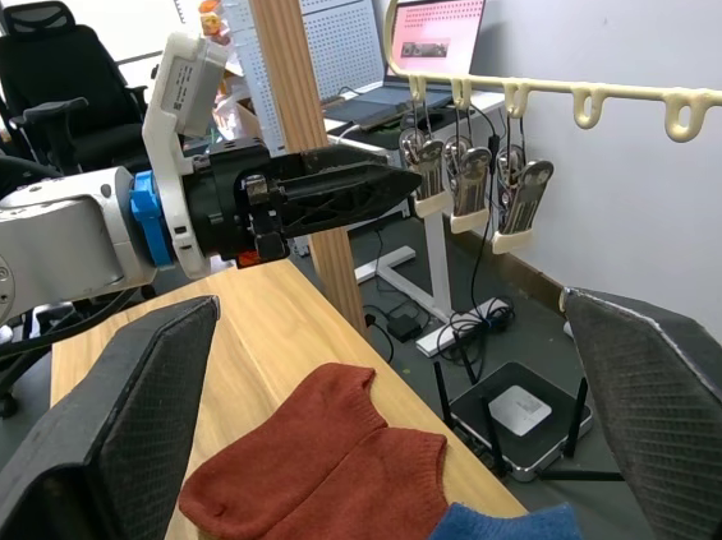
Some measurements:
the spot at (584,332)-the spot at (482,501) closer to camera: spot at (584,332)
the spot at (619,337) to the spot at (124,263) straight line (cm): 21.7
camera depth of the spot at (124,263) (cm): 23.6
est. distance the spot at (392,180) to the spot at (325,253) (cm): 31.5
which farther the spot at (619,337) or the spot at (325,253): spot at (325,253)
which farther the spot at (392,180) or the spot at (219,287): spot at (219,287)
